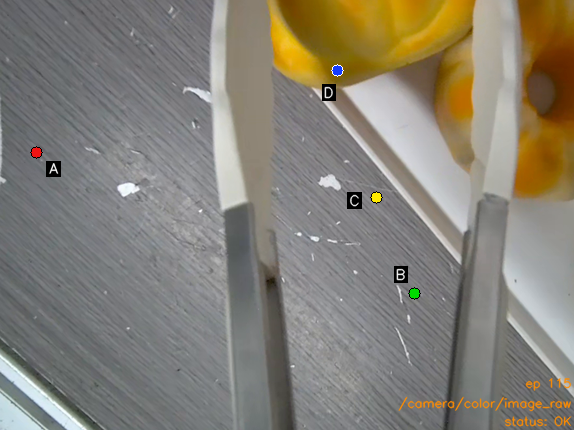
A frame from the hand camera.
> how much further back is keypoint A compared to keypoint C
Along the viewing axis, keypoint A lies beyond keypoint C by 39 mm.
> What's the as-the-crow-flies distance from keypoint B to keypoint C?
In the real scene, keypoint B and keypoint C are separated by 51 mm, point to point.
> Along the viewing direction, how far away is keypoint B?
As far as I can tell, keypoint B is 218 mm from the camera.
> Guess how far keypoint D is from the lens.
The distance from the camera to keypoint D is 163 mm.
